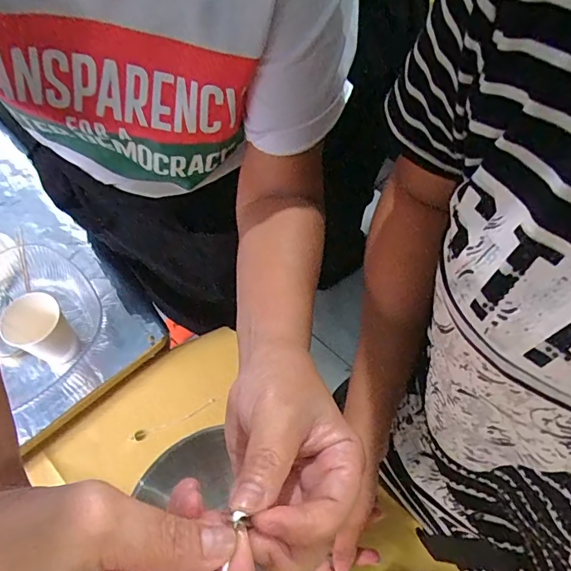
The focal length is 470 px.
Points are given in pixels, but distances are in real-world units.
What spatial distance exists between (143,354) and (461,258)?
0.517m

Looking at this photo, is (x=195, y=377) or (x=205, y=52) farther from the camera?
(x=195, y=377)

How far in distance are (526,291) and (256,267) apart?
0.695 feet

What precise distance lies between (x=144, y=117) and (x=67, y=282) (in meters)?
0.406

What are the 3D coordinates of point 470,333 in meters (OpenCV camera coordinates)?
(0.088, 0.023, 0.225)

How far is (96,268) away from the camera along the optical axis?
72.6 centimetres

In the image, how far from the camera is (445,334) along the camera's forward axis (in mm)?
245

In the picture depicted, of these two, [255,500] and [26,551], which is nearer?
[26,551]

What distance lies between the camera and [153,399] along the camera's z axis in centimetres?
65.1

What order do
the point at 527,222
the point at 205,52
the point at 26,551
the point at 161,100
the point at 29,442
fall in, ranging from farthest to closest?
1. the point at 29,442
2. the point at 161,100
3. the point at 205,52
4. the point at 527,222
5. the point at 26,551

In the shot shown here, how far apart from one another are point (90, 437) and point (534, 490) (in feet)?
1.812

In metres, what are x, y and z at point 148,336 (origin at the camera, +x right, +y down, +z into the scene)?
(-0.194, 0.072, 0.657)

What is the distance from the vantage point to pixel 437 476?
0.367 metres

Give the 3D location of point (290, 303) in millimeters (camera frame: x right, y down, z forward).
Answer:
(4, 13, 341)

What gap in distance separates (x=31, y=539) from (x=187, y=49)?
32.4cm

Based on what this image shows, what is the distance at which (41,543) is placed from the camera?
161 mm

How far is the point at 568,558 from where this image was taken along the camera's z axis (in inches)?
9.79

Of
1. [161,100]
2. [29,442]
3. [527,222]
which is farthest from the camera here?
[29,442]

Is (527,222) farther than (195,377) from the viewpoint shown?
No

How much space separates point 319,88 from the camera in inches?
15.11

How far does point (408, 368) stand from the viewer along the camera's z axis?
1.297ft

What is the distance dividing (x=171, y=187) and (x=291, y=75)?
17.5cm

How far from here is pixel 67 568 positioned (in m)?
0.159
